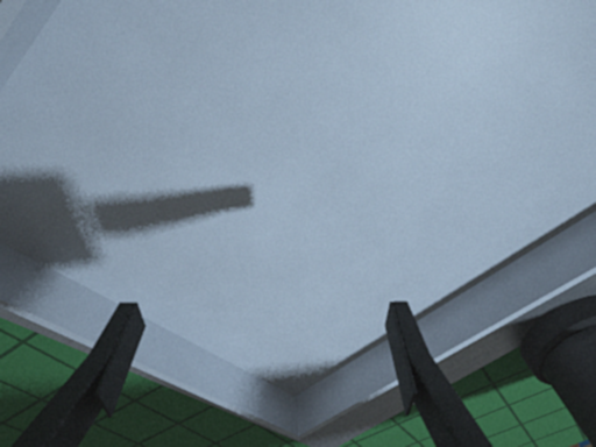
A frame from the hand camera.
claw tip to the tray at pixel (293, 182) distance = 8.7 cm.
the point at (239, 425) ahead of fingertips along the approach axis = 7.7 cm.
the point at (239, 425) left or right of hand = Left.
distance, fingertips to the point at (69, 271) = 14.9 cm.
